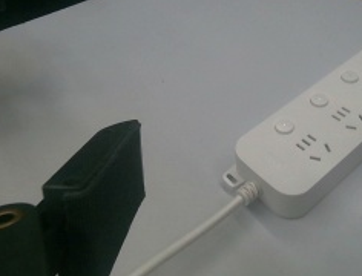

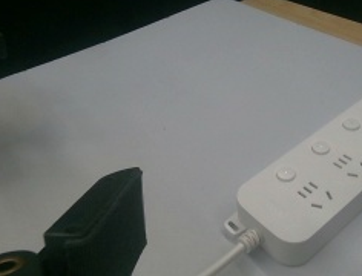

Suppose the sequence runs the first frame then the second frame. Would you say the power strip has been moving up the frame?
No.
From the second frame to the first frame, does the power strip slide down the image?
No.
